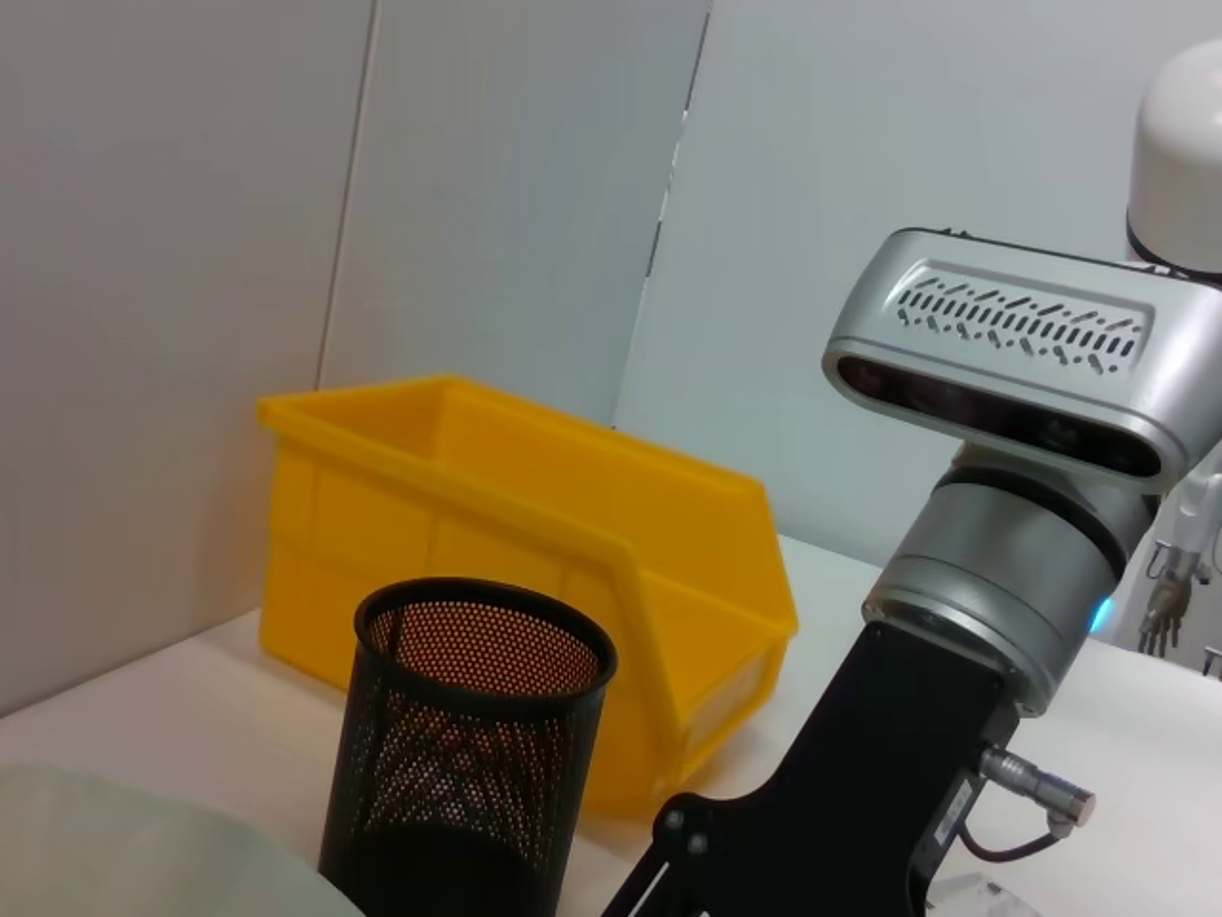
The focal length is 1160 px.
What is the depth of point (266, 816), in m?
0.42
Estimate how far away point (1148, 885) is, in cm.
50.9
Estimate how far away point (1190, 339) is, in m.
0.27
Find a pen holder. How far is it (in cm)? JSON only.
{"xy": [476, 767], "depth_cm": 33.7}
